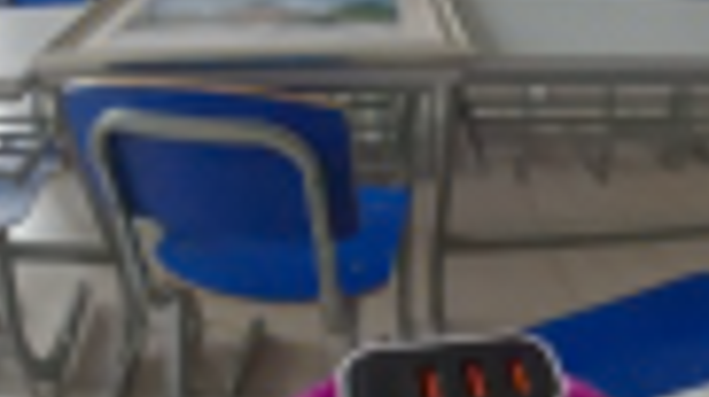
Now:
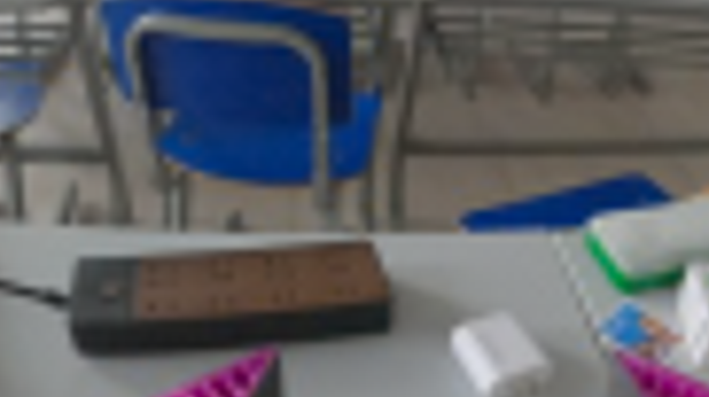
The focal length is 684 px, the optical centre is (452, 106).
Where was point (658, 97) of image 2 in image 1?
out of view
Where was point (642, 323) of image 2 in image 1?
out of view
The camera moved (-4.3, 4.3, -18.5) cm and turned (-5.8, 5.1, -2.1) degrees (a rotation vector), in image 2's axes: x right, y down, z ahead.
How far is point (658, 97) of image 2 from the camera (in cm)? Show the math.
In image 1: out of view, so can't triangulate
Estimated depth ≈ 268.4 cm
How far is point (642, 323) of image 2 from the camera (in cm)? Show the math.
In image 1: out of view, so can't triangulate
Estimated depth ≈ 48.6 cm
